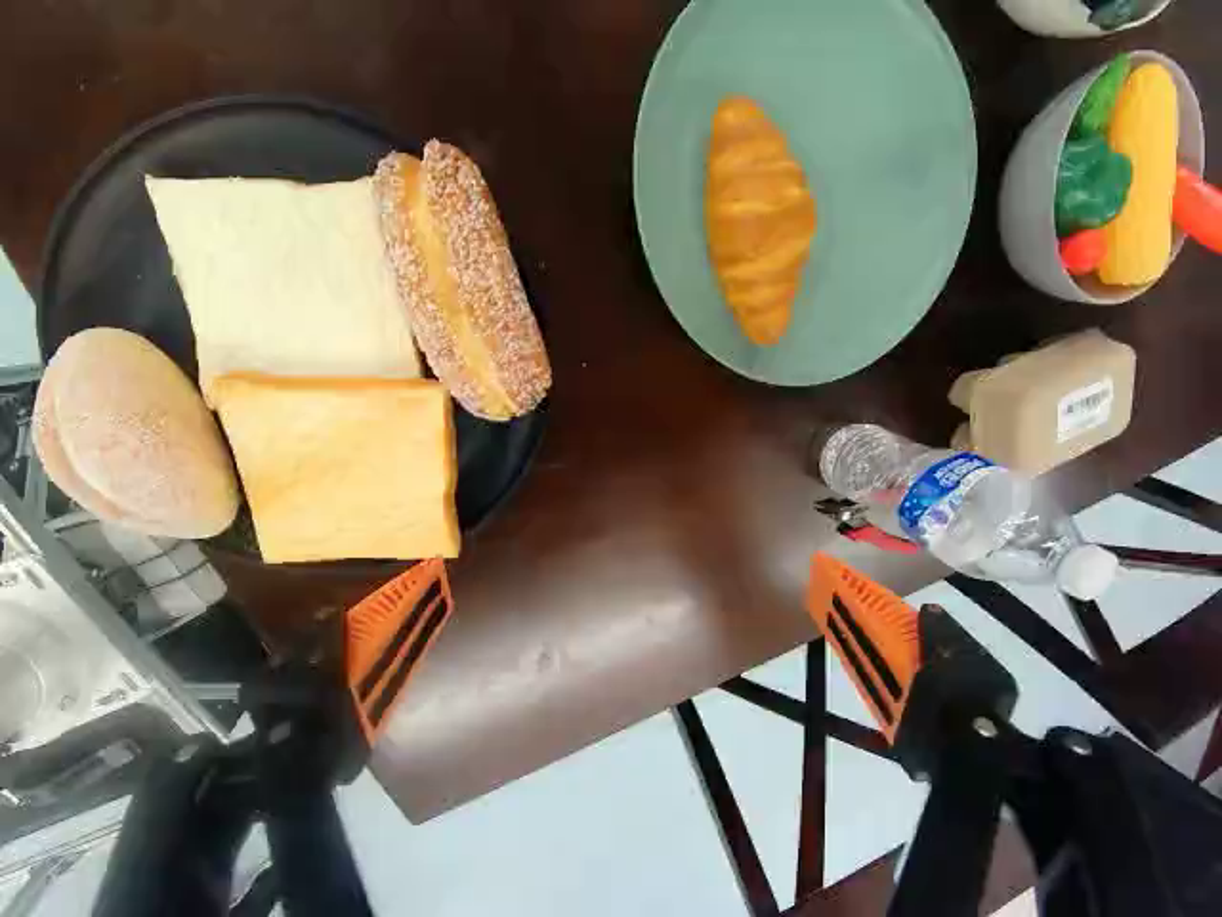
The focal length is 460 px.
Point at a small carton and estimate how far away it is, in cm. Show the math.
Location: (1051, 402)
Edges: (1026, 352), (1065, 461)
Size in pixels = √((1065 − 1026)² + (461 − 352)²) = 116 px
Physical size ≈ 9.3 cm
Distance from the camera = focal length × physical size ÷ size in pixels = 460 × 9.3 ÷ 116 = 36.9 cm
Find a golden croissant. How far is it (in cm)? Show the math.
Location: (762, 218)
Edges: (705, 220), (814, 220)
Size in pixels = 814 − 705 = 109 px
Physical size ≈ 6.5 cm
Distance from the camera = focal length × physical size ÷ size in pixels = 460 × 6.5 ÷ 109 = 27.4 cm
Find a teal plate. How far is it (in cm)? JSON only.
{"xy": [898, 287], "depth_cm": 33.8}
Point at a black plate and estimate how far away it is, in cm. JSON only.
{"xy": [510, 461], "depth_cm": 30.1}
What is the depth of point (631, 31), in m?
0.260
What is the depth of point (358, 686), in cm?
12.1
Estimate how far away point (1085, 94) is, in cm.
28.2
